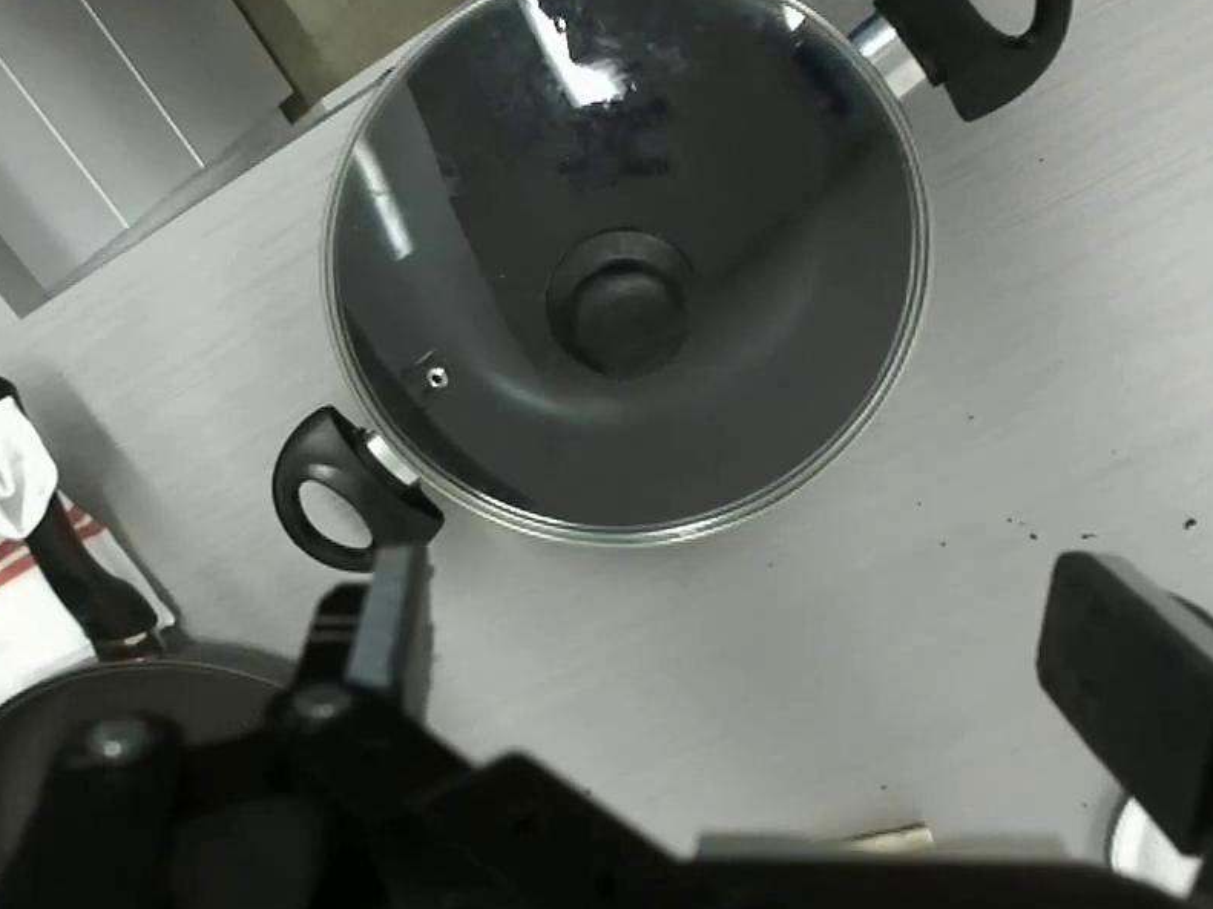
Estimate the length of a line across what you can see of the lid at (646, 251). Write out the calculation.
Real span ≈ 24.6 cm
Endpoints: (324, 251), (930, 251)
Span in the image = 930 - 324 = 606 px
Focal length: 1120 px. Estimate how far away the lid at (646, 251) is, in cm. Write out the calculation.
Depth = focal length × real span / span in the image = 1120 × 24.6 / 606 = 45.5 cm
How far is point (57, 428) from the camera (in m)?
0.631
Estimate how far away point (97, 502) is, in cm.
65.2
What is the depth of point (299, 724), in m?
0.111
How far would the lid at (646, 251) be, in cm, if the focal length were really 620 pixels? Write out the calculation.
Depth = focal length × real span / span in the image = 620 × 24.6 / 606 = 25.2 cm
